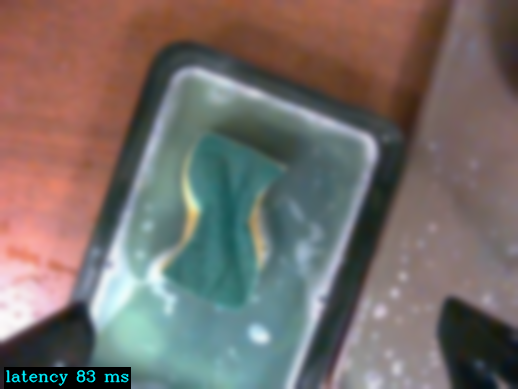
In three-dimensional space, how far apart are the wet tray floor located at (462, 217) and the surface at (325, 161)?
13.0 centimetres
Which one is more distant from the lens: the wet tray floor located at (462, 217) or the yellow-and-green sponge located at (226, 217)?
The wet tray floor
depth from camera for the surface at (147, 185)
27.2 centimetres
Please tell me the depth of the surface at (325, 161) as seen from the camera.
27.7 centimetres
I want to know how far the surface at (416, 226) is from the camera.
28.9 centimetres
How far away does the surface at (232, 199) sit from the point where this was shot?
25.0 centimetres
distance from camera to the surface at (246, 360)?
28.1 centimetres
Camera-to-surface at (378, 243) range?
28.6 centimetres
